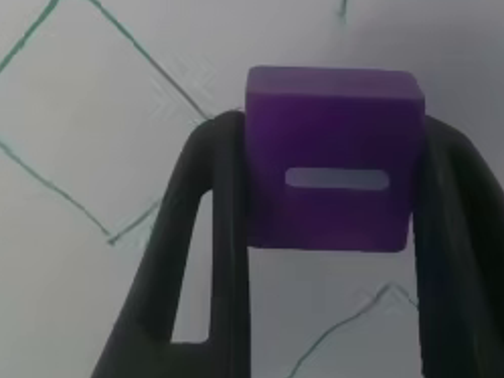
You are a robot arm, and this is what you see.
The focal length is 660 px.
I need the width of the purple block near (330,118). A rough figure will do. around 3cm
What depth would a depth sensor at the camera report for the purple block near (330,118)? A rough figure will do. around 11cm
